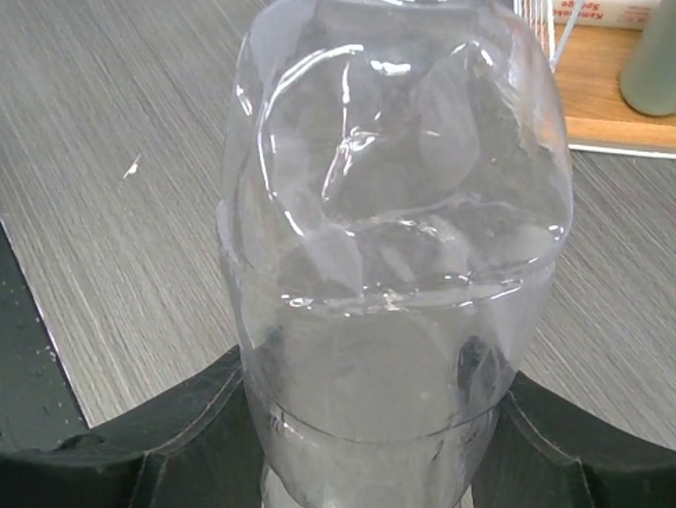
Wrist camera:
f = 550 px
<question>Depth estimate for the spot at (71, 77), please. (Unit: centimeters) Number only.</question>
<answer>47.2</answer>
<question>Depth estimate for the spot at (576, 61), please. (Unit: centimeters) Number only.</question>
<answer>44.6</answer>
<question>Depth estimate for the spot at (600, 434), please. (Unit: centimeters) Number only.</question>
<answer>7.6</answer>
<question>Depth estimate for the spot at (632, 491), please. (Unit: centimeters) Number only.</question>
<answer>4.6</answer>
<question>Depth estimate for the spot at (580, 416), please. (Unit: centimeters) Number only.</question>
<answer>8.6</answer>
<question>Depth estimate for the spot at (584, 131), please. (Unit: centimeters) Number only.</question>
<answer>41.5</answer>
